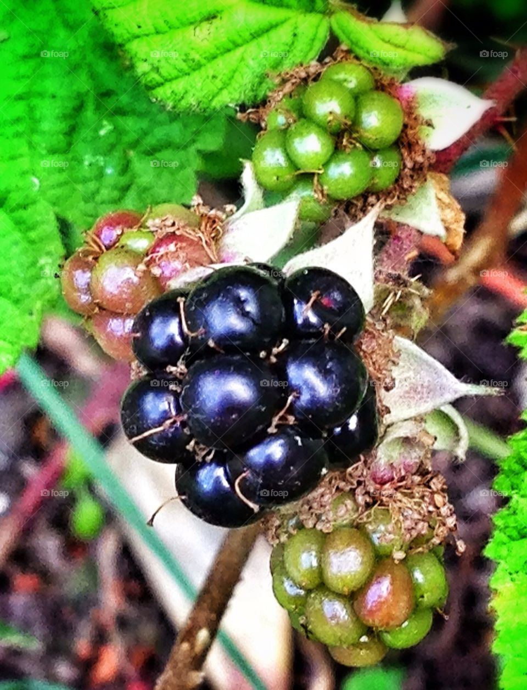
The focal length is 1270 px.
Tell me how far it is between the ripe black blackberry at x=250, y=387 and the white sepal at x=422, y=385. ~0.7 inches
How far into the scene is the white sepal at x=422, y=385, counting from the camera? ~3.7 inches
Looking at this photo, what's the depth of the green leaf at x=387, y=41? ~4.0 inches
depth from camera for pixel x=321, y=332 ~3.4 inches
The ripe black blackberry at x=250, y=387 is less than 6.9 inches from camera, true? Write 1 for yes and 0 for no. 1
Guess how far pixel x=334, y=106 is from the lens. ~3.7 inches
